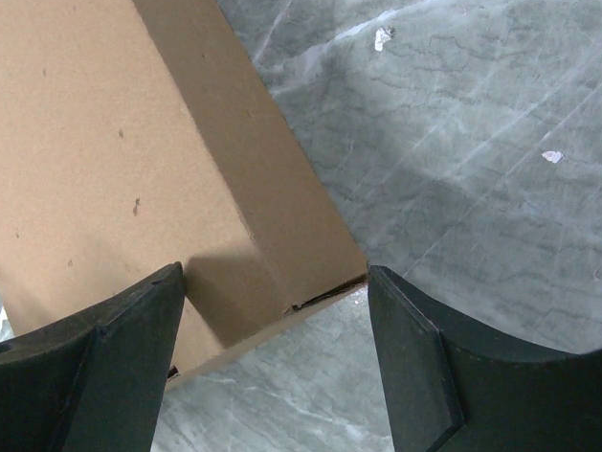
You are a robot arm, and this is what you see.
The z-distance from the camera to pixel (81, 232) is 17.7 cm.
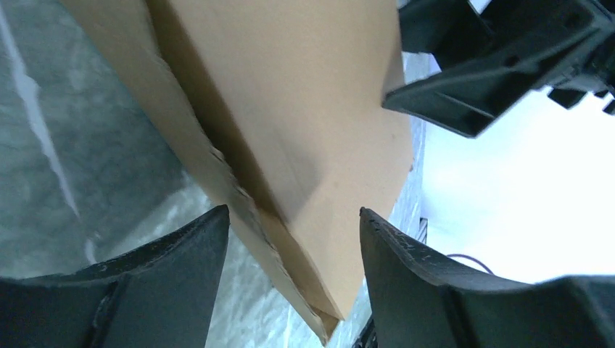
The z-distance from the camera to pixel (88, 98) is 12.6 cm.
